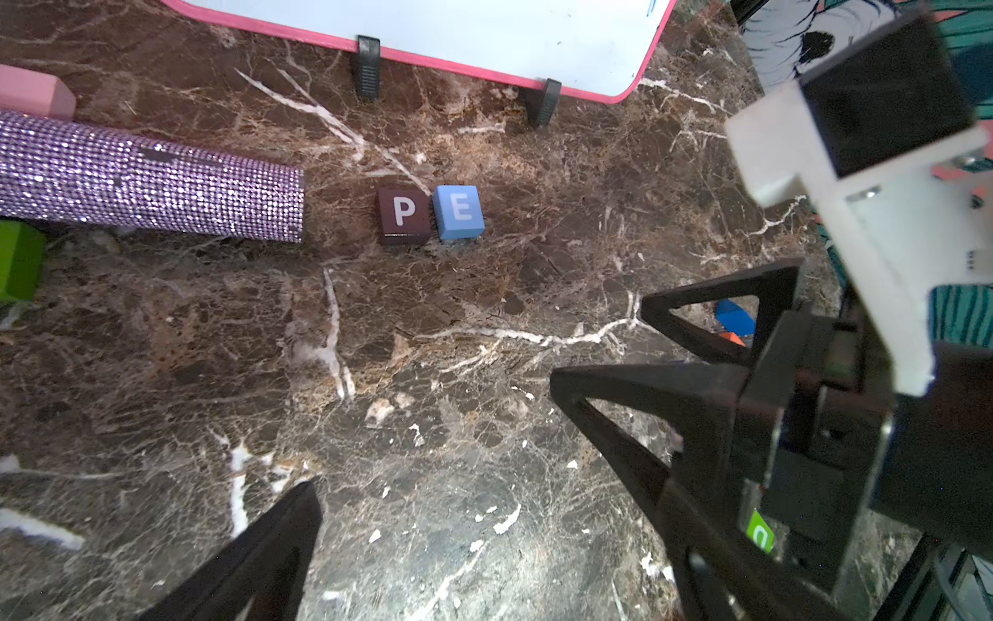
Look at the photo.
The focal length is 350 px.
1. What's the range from the camera to the glittery purple tube in centimeters? Digits only.
14.6
2. What lateral offset do the fingertips have to make up to be aligned with the glittery purple tube in centimeters?
left: 14.2
